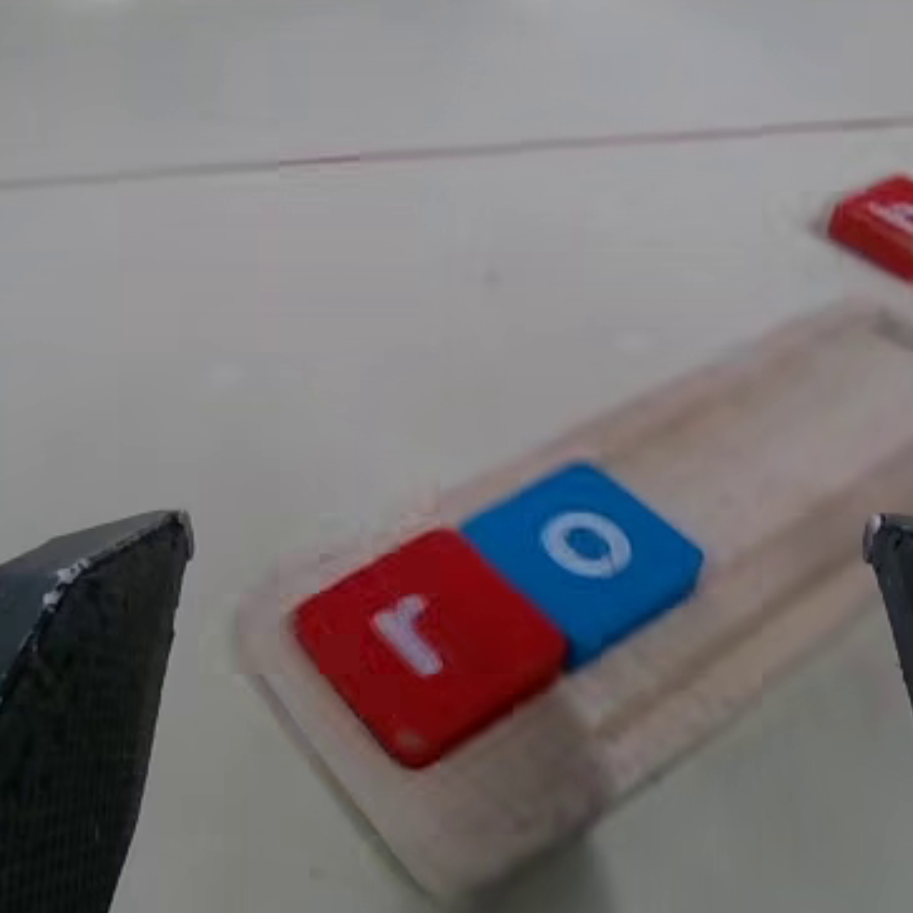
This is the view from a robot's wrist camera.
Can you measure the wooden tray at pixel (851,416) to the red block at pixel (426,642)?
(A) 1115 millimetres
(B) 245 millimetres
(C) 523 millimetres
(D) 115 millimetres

D

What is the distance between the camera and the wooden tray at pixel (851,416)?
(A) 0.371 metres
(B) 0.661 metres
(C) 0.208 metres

C

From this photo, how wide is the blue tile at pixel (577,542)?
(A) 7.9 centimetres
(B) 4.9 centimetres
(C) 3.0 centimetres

C

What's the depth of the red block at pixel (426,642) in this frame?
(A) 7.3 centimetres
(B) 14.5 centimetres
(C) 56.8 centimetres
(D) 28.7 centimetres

B

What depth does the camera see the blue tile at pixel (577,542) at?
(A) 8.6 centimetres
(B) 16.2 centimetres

B

